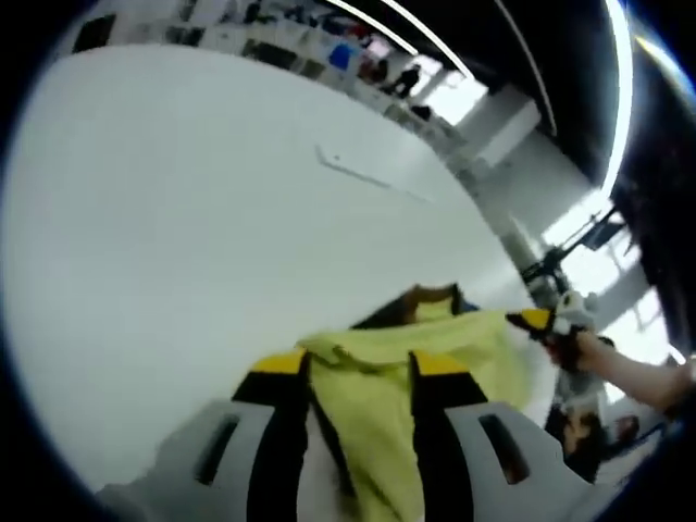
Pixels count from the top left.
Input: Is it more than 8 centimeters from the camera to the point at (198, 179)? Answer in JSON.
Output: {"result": true}
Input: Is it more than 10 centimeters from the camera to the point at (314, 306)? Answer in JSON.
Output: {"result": true}
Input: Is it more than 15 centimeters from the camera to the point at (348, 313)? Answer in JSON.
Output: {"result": true}
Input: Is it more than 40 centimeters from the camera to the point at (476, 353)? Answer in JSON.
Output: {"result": false}
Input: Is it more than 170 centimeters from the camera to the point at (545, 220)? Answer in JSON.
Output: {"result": true}
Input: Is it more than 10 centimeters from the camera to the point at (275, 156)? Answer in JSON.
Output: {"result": true}
